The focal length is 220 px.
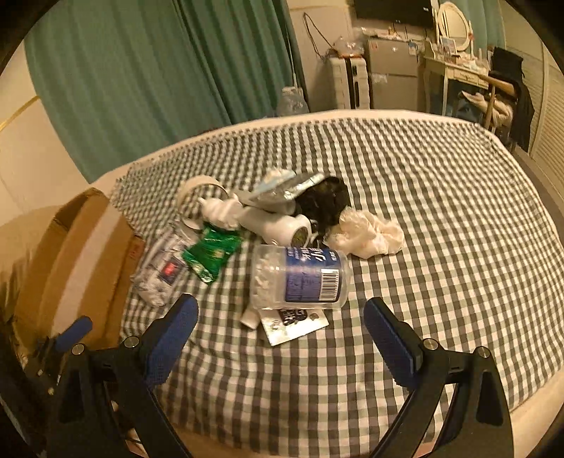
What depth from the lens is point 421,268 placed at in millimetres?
213

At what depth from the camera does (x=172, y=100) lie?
1.21 metres

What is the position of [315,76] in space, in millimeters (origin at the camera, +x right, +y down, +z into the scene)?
(295, -1420, 1541)

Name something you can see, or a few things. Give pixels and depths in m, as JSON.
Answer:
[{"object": "crumpled white tissue", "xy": [366, 232], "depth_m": 0.218}, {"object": "black crinkled bag", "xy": [324, 202], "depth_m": 0.253}, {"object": "small white card", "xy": [294, 322], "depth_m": 0.206}, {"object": "blue label", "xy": [299, 280], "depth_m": 0.179}, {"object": "green foil sachet", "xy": [211, 255], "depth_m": 0.274}, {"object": "small white tube", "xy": [251, 317], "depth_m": 0.226}]

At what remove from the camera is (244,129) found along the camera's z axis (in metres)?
0.49

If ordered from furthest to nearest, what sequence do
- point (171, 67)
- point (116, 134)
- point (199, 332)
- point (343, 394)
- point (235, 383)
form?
point (171, 67)
point (116, 134)
point (199, 332)
point (235, 383)
point (343, 394)

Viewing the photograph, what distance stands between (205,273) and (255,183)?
0.18 meters

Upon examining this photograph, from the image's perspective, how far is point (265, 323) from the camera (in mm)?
205

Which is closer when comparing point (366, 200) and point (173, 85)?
point (366, 200)

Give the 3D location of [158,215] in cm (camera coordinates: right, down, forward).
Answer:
(-25.2, -4.2, 38.8)

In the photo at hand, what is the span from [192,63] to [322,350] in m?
2.22

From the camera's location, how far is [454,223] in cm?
22.9

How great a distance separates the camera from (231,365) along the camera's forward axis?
200mm

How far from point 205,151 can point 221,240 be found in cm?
30.4

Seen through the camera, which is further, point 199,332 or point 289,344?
point 199,332

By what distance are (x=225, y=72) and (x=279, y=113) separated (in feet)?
2.75

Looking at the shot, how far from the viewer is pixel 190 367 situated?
20.1 cm

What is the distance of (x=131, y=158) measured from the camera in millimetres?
959
